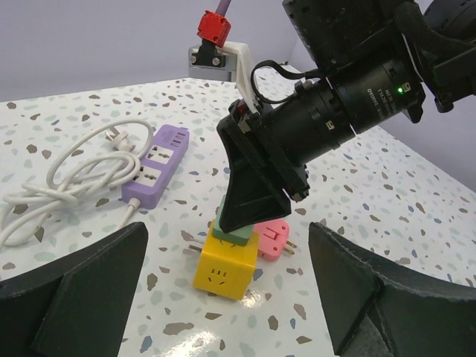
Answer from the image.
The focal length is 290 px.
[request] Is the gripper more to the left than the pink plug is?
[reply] yes
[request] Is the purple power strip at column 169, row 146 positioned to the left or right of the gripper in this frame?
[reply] left
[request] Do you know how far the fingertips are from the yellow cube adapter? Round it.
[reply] 16 centimeters
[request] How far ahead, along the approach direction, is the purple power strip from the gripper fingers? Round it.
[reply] 26 centimeters
